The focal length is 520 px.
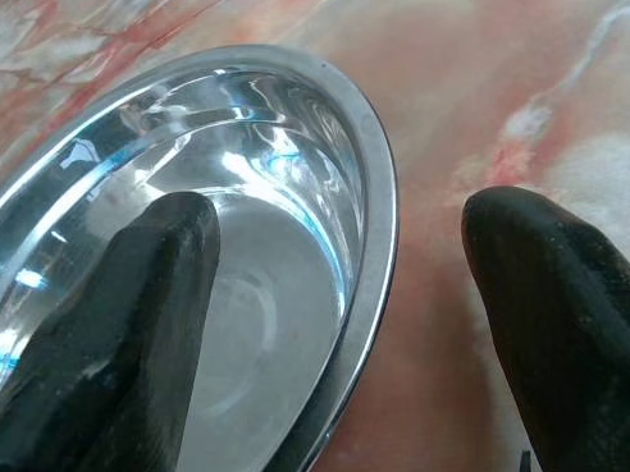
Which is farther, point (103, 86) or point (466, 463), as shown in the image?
point (103, 86)

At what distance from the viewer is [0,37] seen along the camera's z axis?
0.480m

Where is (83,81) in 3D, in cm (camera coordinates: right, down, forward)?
(-14.4, -9.7, 31.8)

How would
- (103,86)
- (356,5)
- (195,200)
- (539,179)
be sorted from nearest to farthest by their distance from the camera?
1. (195,200)
2. (539,179)
3. (356,5)
4. (103,86)

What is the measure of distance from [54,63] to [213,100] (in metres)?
0.273

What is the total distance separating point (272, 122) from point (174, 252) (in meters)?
0.084

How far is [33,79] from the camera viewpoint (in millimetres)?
366

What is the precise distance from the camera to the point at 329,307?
13.6cm

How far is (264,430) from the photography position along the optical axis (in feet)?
0.417

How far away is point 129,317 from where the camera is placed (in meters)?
0.061

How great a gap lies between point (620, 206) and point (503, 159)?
0.032m

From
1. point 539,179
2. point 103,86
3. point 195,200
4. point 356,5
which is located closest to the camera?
point 195,200

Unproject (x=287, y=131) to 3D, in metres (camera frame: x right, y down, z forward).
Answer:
(-0.008, -0.030, 0.149)

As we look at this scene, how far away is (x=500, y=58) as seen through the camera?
161 mm

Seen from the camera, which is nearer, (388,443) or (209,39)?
(388,443)

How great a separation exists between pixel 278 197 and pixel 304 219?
0.012 m

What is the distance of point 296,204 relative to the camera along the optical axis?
155mm

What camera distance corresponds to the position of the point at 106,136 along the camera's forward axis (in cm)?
16.9

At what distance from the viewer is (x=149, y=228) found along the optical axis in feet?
0.253

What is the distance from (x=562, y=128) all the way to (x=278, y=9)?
0.162 metres

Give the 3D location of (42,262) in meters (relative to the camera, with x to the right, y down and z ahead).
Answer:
(-0.091, 0.009, 0.171)

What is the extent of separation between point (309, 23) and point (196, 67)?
0.308ft

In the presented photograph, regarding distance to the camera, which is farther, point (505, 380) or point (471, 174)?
point (471, 174)
